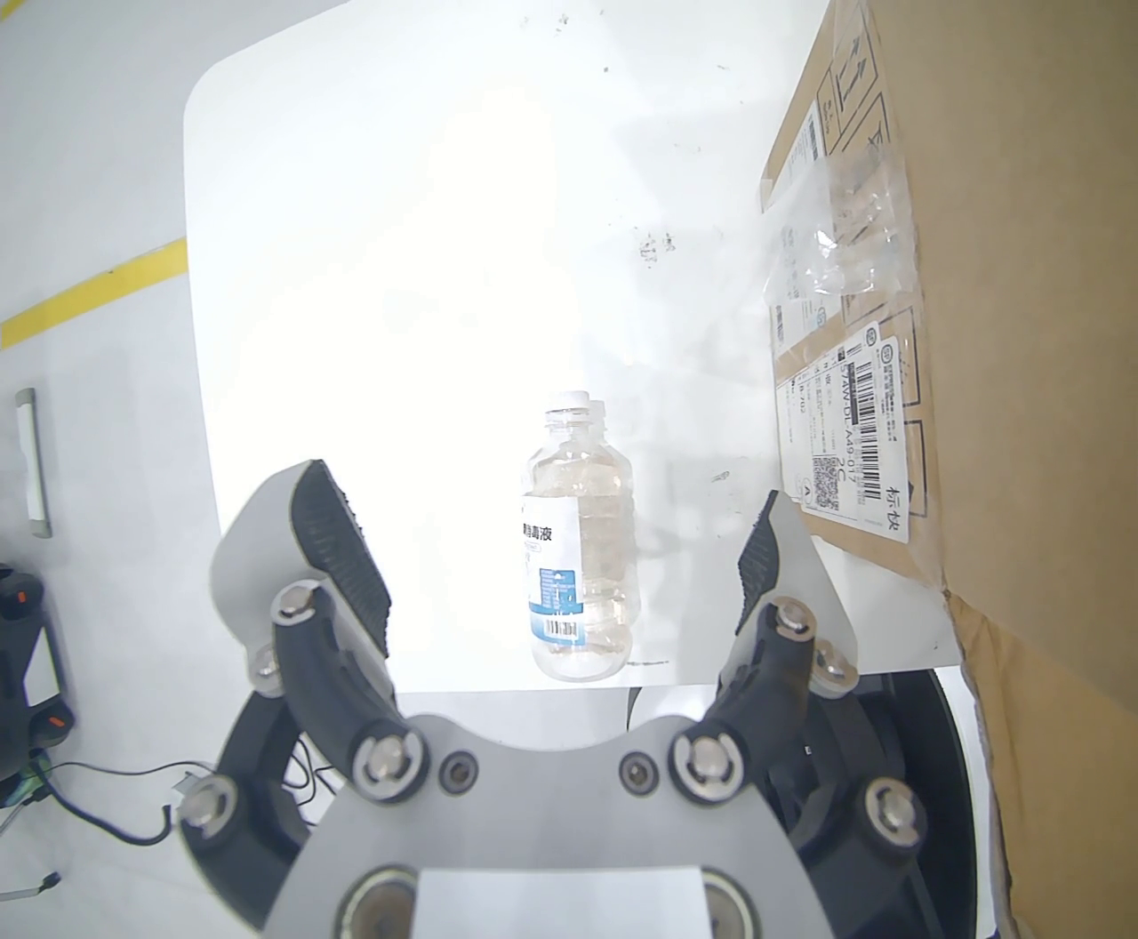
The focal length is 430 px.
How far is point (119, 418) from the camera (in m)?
1.143
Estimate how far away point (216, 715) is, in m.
1.134
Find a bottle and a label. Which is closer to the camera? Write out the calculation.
Bottle: pixel (579, 533), depth ≈ 25.3 cm
Label: pixel (839, 412), depth ≈ 19.3 cm
Compare the depths: 19.3 < 25.3
Closer: label
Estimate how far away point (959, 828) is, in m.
0.502
